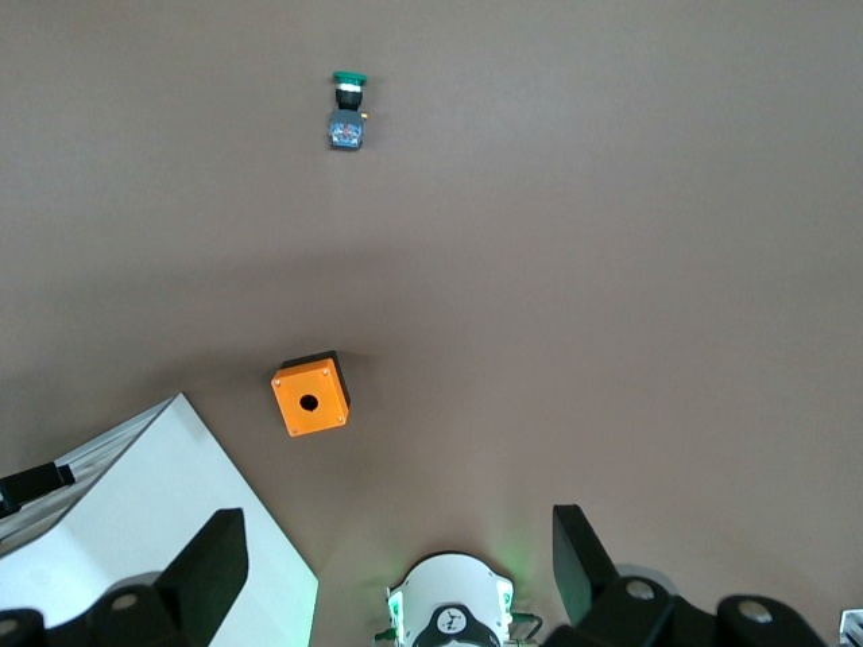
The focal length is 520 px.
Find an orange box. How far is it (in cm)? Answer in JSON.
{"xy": [310, 390], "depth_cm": 62.3}
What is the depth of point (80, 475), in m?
0.539
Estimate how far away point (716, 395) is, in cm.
71.9
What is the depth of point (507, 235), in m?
0.641
